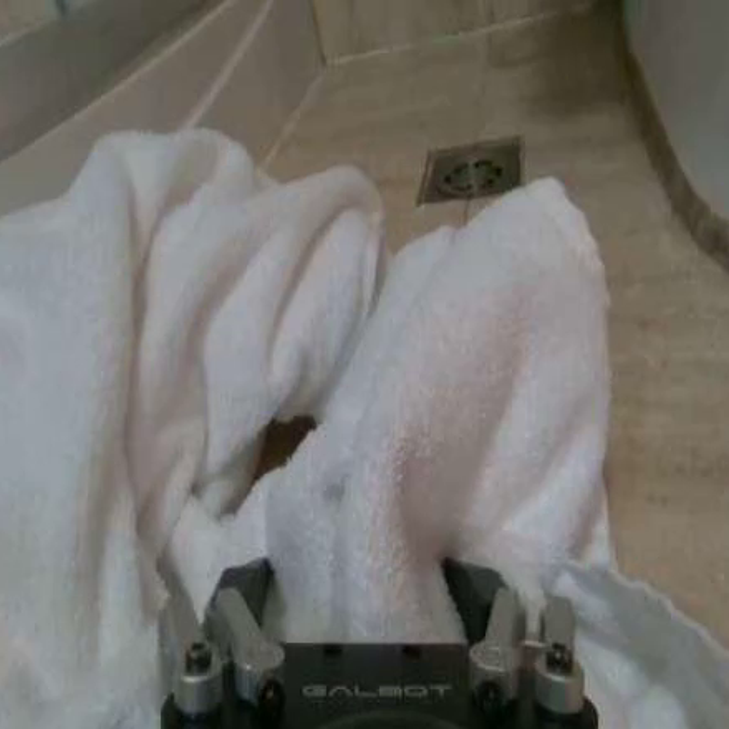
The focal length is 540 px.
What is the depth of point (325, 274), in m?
0.319
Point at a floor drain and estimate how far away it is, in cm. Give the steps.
Location: (486, 166)
Edge pixels: (422, 179), (520, 163)
Span in pixels = √((520 − 422)² + (179 − 163)²) = 99 px
Physical span ≈ 9.7 cm
Depth = focal length × physical span / span in pixels = 540 × 9.7 / 99 = 52.9 cm
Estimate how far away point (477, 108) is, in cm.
63.5
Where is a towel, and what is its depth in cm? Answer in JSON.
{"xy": [37, 405], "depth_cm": 26.8}
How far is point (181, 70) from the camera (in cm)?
57.2
